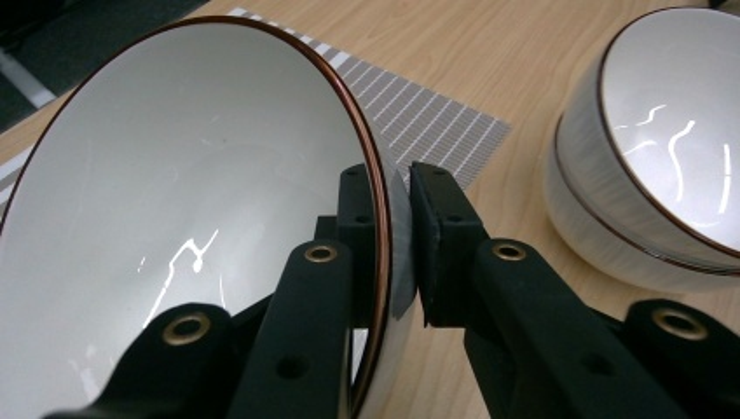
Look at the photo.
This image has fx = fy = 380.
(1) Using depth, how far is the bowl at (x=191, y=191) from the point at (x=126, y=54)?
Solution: approximately 2.3 in
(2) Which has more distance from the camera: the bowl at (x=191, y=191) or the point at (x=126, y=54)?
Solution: the bowl at (x=191, y=191)
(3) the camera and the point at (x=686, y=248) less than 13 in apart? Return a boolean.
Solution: true
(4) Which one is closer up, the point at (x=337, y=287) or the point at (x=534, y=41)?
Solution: the point at (x=337, y=287)
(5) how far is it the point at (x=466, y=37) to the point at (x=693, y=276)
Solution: approximately 10.5 in
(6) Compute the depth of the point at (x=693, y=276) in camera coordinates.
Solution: approximately 6.3 in
